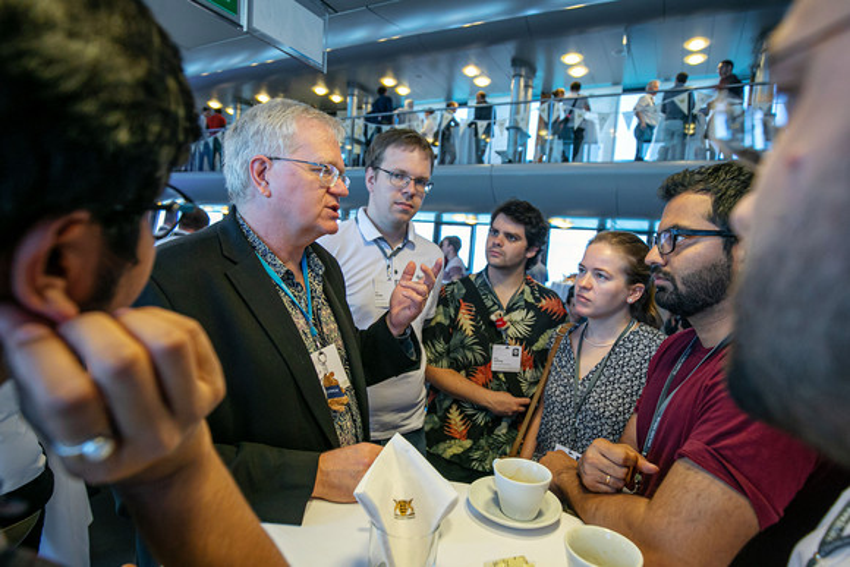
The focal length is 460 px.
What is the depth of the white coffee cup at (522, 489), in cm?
121.3
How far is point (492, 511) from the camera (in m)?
1.285
